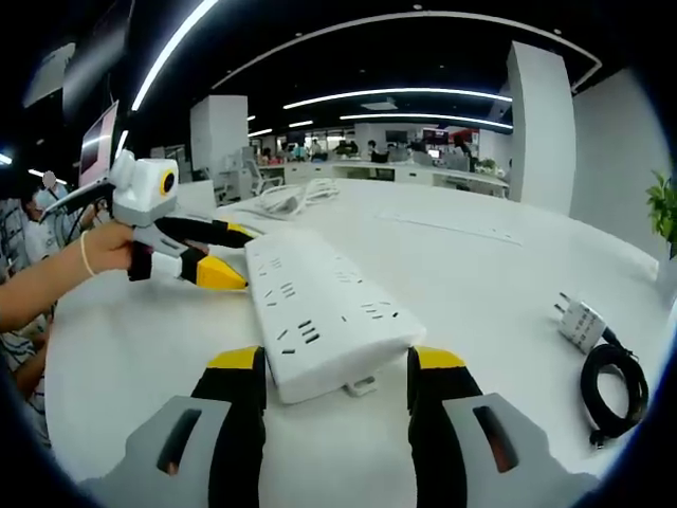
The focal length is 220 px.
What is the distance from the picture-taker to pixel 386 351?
0.116 meters

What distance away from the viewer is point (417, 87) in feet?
11.088

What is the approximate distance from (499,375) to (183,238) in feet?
1.167

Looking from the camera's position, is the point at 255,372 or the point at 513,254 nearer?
the point at 255,372

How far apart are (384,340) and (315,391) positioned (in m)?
0.048

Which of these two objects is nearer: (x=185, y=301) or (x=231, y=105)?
(x=185, y=301)

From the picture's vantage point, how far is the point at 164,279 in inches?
9.58

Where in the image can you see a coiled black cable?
[608,386]

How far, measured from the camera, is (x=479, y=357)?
0.121 m

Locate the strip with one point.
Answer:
(317, 307)

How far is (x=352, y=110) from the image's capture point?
4748 millimetres

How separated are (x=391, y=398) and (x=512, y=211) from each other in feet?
2.253

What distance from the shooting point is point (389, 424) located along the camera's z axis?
9.3 cm

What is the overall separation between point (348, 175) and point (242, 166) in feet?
6.225

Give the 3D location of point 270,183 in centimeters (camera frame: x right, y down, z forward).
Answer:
(-98.3, -105.0, 309.0)

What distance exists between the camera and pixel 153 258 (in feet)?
0.529

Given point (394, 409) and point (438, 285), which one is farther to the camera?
point (438, 285)

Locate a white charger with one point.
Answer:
(580, 321)

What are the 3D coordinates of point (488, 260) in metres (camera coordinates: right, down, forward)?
(0.198, 0.008, 0.246)

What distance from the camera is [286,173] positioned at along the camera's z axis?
9.771 feet
